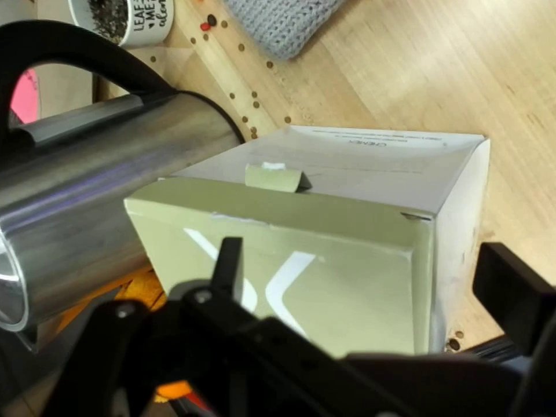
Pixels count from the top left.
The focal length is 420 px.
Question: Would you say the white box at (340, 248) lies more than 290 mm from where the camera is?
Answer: no

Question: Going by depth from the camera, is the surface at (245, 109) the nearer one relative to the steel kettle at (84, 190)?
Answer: no

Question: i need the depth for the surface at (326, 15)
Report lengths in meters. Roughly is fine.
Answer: 0.30 m, roughly.

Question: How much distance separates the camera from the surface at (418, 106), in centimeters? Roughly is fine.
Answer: The camera is 31 cm from the surface at (418, 106).

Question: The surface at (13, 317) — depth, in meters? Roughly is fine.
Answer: Roughly 0.29 m.

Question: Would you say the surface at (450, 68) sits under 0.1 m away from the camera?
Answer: no

